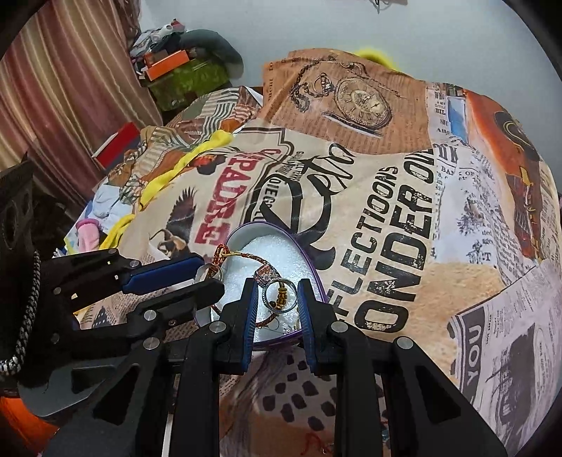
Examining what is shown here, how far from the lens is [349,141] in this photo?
1.156 feet

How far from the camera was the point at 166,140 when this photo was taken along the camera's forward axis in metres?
0.73

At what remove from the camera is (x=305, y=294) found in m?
0.10

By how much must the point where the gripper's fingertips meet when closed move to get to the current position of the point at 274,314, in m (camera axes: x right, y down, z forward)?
(0.000, 0.019, 0.012)

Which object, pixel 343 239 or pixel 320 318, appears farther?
pixel 343 239

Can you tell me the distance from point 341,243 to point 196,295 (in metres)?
0.12

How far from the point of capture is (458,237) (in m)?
0.15

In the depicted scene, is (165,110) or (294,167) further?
(165,110)

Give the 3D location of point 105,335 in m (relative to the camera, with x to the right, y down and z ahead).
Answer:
(-0.080, 0.049, 0.071)

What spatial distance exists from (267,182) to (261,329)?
15.3cm

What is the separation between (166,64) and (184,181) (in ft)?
4.27

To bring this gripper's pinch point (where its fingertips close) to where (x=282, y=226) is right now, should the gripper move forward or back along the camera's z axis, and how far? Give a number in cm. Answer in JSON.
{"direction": "forward", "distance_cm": 7.1}

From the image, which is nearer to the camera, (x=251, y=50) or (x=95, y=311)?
(x=95, y=311)

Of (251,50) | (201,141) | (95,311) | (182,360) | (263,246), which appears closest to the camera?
(182,360)

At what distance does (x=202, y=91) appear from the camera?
1212 mm

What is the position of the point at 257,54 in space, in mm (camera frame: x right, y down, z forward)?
(-108, -1199, 1095)

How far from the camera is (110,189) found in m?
0.61

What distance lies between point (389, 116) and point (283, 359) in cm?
45.8

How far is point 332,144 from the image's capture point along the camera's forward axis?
1.160 feet

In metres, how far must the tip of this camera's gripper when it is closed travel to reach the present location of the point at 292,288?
0.02

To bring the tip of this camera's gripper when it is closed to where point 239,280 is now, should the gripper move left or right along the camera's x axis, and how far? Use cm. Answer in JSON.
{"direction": "left", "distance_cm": 2.9}

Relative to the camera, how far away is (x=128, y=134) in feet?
2.81

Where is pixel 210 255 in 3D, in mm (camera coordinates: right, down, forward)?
(-65, 23, 216)

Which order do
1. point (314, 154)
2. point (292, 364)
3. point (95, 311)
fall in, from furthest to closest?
1. point (314, 154)
2. point (95, 311)
3. point (292, 364)

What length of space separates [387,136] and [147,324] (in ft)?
1.46

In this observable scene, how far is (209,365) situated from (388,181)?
222mm

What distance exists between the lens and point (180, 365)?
0.06 metres
